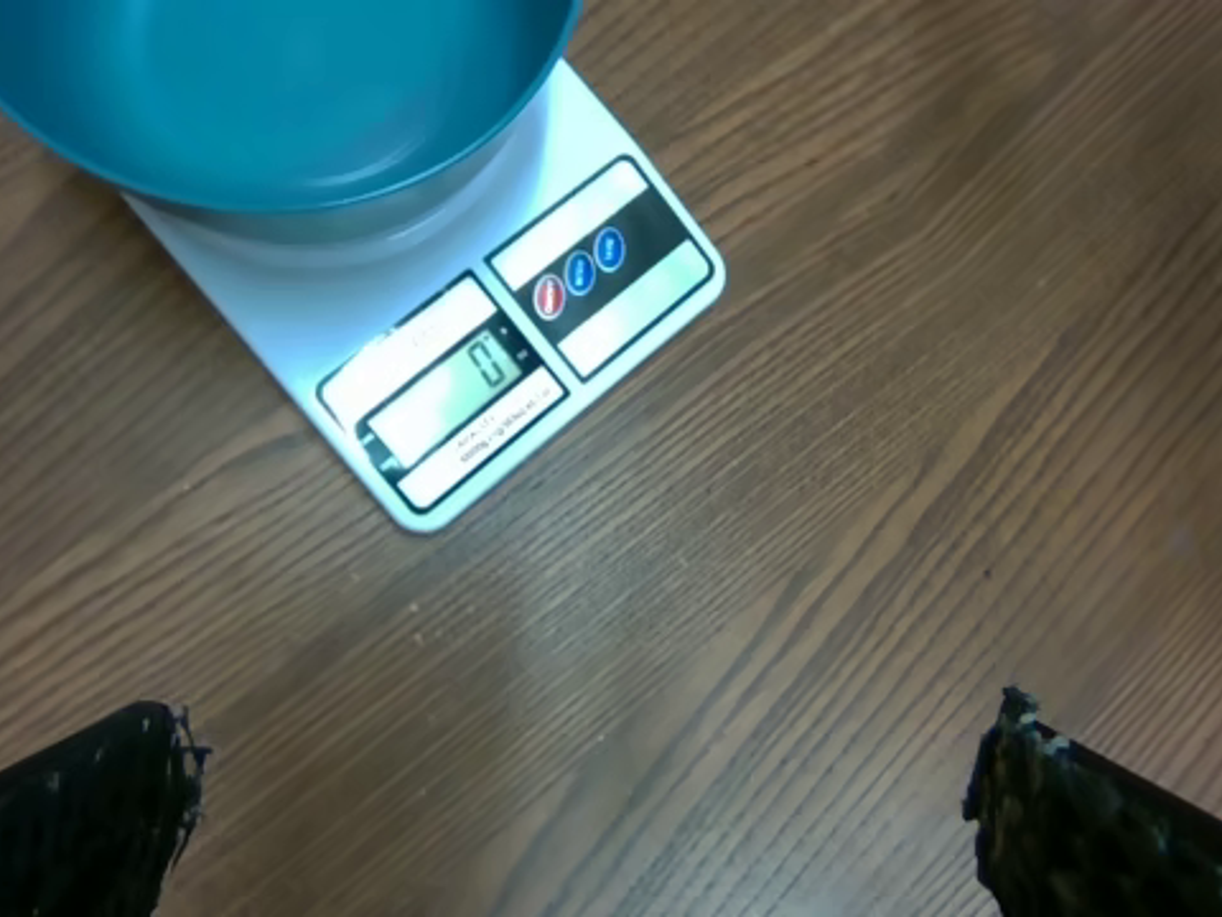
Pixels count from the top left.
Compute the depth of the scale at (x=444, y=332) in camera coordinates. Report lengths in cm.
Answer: About 28.1 cm from the camera.
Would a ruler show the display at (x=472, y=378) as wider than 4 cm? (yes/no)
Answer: No
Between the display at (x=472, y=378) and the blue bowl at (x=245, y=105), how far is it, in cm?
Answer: About 11.2 cm.
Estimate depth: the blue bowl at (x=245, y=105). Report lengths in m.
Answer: Somewhere near 0.263 m.
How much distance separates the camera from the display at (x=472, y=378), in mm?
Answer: Estimated at 283 mm.
